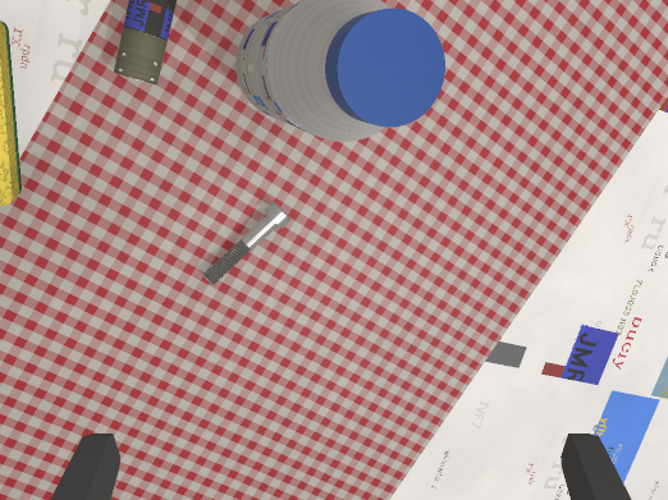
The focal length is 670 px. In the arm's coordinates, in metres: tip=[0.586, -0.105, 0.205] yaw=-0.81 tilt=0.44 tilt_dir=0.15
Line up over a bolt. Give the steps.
Bolt: pixel (247, 242)
Spot straight below the gripper: (221, 208)
Offset right in the picture ≈ 0.011 m
Offset up in the picture ≈ -0.015 m
Picture right, in the arm's axes = (cos(yaw), sin(yaw)) = (cos(-0.81), sin(-0.81)) = (0.689, -0.724)
Picture up, in the arm's axes = (-sin(yaw), cos(yaw)) = (0.724, 0.689)
Move = offset right × picture right + offset up × picture up = 0.011 × (0.689, -0.724) + (-0.015) × (0.724, 0.689) = (-0.003, -0.018) m
Goal = tip + move = (0.586, -0.105) + (-0.003, -0.018) = (0.583, -0.123) m
Distance to move = √((-0.003)² + (-0.018)²) = 0.018 m
Lined up before the move (within 0.02 m)? 0.018 < 0.02, so yes
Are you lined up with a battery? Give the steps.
Battery: pixel (152, 4)
Spot straight below the gripper: (221, 208)
Offset right in the picture ≈ -0.024 m
Offset up in the picture ≈ 0.089 m
Picture right, in the arm's axes = (cos(yaw), sin(yaw)) = (cos(-0.81), sin(-0.81)) = (0.689, -0.724)
Picture up, in the arm's axes = (-sin(yaw), cos(yaw)) = (0.724, 0.689)
Move = offset right × picture right + offset up × picture up = -0.024 × (0.689, -0.724) + 0.089 × (0.724, 0.689) = (0.048, 0.079) m
Goal = tip + move = (0.586, -0.105) + (0.048, 0.079) = (0.634, -0.026) m
Distance to move = √(0.048² + 0.079²) = 0.092 m
Lined up (within 0.02 m)? 0.092 ≥ 0.02, so no
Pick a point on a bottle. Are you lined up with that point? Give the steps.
Bottle: pixel (348, 68)
Spot straight below the gripper: (221, 208)
Offset right in the picture ≈ 0.022 m
Offset up in the picture ≈ 0.065 m
Picture right, in the arm's axes = (cos(yaw), sin(yaw)) = (cos(-0.81), sin(-0.81)) = (0.689, -0.724)
Picture up, in the arm's axes = (-sin(yaw), cos(yaw)) = (0.724, 0.689)
Move = offset right × picture right + offset up × picture up = 0.022 × (0.689, -0.724) + 0.065 × (0.724, 0.689) = (0.062, 0.029) m
Goal = tip + move = (0.586, -0.105) + (0.062, 0.029) = (0.648, -0.076) m
Distance to move = √(0.062² + 0.029²) = 0.068 m
Lined up (within 0.02 m)? 0.068 ≥ 0.02, so no
